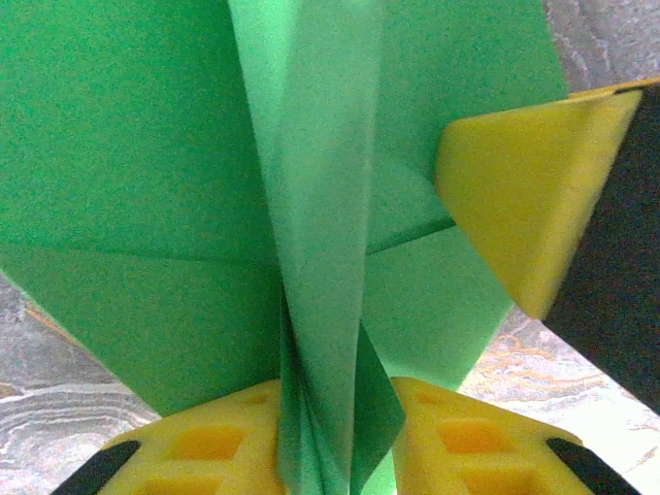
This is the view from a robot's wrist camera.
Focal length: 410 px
how far away is the wings at <135, 155> from the camera in this shot
Answer in inches. Tell me briefly.
Answer:
About 3.1 inches.
how far away is the spot at pixel <73, 270> from the camera in this shot
Answer in inches. Tell me briefly.
Answer:
About 3.2 inches.
how far away is the spot at pixel <210, 67> from the camera in this shot
Answer in inches. Tell me briefly.
Answer:
About 3.1 inches.
